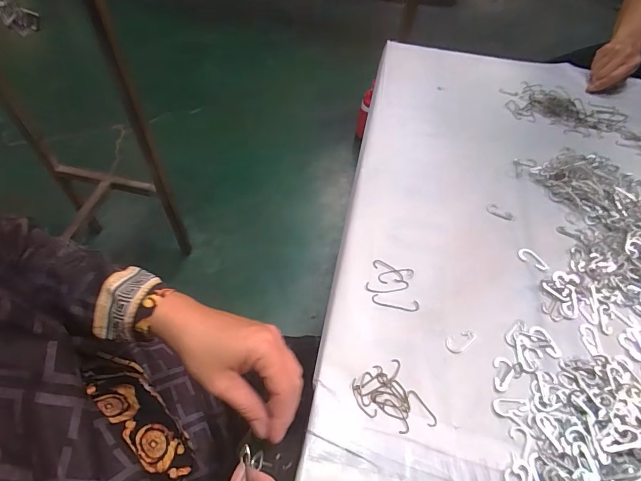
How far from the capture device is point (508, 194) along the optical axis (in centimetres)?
56.6

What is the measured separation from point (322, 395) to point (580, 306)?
327mm

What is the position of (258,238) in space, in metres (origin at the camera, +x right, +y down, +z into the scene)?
(-0.251, -0.009, 1.464)

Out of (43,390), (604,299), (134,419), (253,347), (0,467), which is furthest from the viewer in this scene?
(604,299)

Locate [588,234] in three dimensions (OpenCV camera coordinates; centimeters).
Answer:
(36.0, -0.8, 52.3)

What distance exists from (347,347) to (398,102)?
1.513ft

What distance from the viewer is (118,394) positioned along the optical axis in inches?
13.94

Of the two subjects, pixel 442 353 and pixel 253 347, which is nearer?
pixel 253 347

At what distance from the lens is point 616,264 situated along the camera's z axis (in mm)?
492

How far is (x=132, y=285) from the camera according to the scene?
0.999 feet

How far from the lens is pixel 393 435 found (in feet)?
1.161

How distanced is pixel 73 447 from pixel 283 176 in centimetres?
160.3

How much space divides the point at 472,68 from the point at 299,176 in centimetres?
105.8

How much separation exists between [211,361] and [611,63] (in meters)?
0.872

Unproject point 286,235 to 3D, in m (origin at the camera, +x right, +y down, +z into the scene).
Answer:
(-0.143, -0.023, 1.504)

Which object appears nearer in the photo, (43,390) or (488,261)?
(43,390)

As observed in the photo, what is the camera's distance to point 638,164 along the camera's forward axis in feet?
2.068

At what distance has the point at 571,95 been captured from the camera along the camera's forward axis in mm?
731

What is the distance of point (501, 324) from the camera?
1.420ft

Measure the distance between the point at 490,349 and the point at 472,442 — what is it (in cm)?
10.1

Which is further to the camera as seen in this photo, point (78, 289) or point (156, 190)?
point (156, 190)

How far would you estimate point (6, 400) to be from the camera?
0.657 ft

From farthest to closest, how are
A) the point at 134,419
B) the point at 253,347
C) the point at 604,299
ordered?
1. the point at 604,299
2. the point at 134,419
3. the point at 253,347
